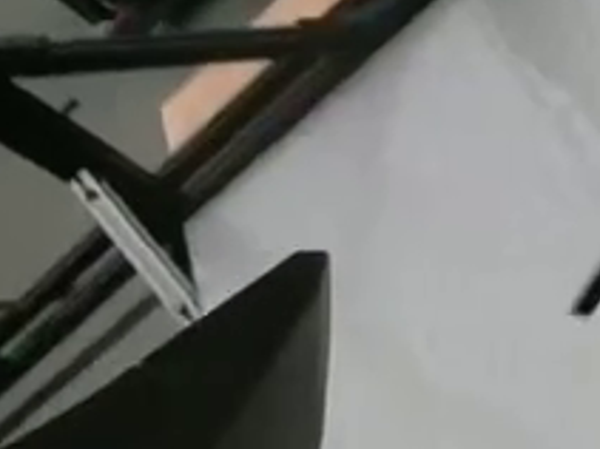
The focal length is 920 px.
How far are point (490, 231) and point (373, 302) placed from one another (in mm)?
93

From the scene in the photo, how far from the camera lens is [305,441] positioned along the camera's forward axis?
9.6 cm

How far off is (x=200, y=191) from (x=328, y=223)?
16.4 centimetres

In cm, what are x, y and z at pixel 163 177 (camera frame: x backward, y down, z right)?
(-82.3, -4.3, -11.7)

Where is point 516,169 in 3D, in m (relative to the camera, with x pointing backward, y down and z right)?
(-0.578, -0.036, 0.139)

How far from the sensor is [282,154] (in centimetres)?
76.3

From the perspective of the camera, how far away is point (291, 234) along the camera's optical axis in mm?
706

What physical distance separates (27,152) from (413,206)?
30.8 centimetres

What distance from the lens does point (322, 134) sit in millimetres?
739

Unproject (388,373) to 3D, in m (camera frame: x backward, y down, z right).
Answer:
(-0.574, 0.090, 0.056)

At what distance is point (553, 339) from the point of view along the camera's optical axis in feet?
1.65

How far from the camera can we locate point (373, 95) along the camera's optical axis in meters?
0.72

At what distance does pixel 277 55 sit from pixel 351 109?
74 millimetres

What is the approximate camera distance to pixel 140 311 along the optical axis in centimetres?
81.8

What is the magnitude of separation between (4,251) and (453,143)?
283.7 cm

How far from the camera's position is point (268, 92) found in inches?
31.20

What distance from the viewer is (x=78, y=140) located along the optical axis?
0.74 m

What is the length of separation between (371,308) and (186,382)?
54.0 centimetres
